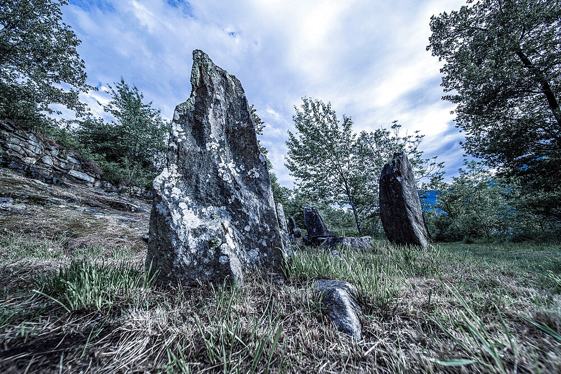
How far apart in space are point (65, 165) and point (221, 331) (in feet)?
37.9

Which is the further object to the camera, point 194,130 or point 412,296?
point 194,130

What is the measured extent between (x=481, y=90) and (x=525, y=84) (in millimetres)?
1118

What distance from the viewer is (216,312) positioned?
1.50m

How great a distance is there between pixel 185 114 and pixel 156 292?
7.18ft

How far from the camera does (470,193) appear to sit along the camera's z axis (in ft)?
34.2

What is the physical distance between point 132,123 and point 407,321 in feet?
58.4

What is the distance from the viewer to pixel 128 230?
4.65 meters

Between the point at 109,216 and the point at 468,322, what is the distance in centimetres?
742

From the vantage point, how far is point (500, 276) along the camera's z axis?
241cm

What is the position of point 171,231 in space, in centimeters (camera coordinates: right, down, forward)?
(-118, 48, 206)

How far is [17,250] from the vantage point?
8.51 ft

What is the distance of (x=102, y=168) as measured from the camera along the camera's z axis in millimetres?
10102

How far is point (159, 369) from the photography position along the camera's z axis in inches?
43.4

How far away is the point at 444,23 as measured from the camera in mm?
8016

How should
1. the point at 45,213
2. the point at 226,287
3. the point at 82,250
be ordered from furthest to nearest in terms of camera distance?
the point at 45,213 > the point at 82,250 > the point at 226,287

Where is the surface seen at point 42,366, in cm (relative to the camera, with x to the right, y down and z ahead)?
(-125, 94, 100)

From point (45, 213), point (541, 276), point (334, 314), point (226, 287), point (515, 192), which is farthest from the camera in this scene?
point (515, 192)

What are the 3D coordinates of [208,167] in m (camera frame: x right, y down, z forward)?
(-0.94, -0.25, 2.49)

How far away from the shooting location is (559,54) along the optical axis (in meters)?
6.22

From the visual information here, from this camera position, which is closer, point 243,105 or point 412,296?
point 412,296

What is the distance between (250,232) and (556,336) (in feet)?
7.89
